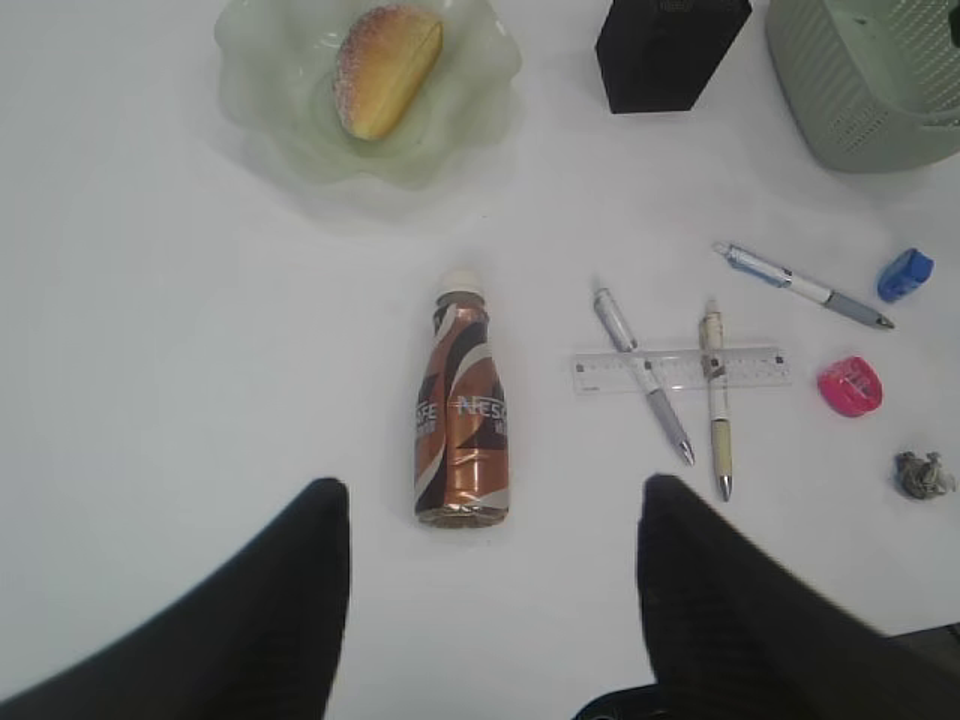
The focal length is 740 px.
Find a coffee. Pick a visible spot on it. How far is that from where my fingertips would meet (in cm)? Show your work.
Where the fingertips would meet: at (494, 530), depth ≈ 12.0 cm
Coffee: at (462, 413), depth ≈ 43.7 cm
Forward = object depth - fingertip depth = 43.7 - 12.0 = 31.7 cm
Right of the fingertips ≈ -1.3 cm
Down from the fingertips ≈ 1.4 cm
Straight-line distance = √(forward² + right² + down²) = √(31.7² + (-1.3)² + 1.4²) = 31.8 cm
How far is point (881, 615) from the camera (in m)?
0.488
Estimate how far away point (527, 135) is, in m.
0.590
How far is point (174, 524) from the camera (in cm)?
44.2
